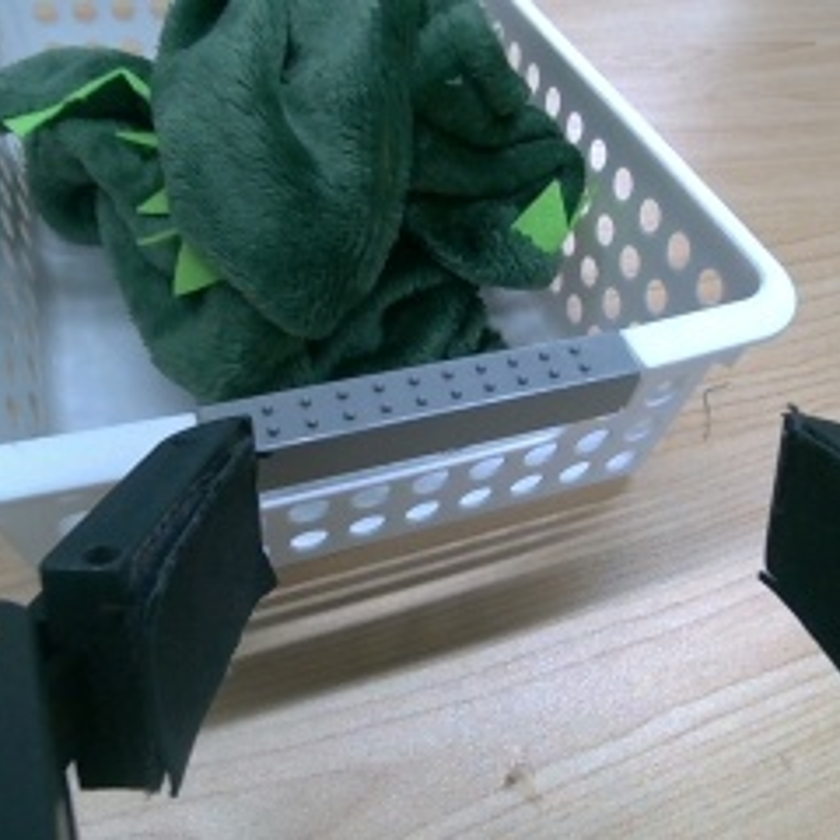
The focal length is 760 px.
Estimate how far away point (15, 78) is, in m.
0.196
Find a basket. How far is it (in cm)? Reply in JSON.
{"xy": [26, 404], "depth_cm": 18.5}
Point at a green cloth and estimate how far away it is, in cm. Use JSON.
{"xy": [351, 155], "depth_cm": 14.5}
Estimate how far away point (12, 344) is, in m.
0.186
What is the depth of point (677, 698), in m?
0.181
